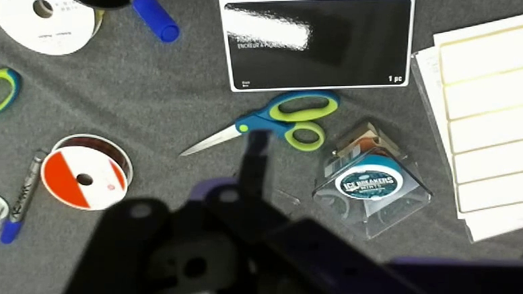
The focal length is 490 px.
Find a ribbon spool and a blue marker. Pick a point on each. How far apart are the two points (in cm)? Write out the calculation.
Ribbon spool: at (87, 171), depth ≈ 60.2 cm
Blue marker: at (13, 225), depth ≈ 66.2 cm
Difference in the image plane ≈ 15.2 cm
Depth difference = 66.2 - 60.2 = 6.0 cm
Total distance = sqrt(difference in the image plane^2 + depth difference^2) = sqrt(15.2^2 + 6.0^2) = 16.3 cm
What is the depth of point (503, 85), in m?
0.55
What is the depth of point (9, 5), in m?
0.49
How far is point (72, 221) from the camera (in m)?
0.67
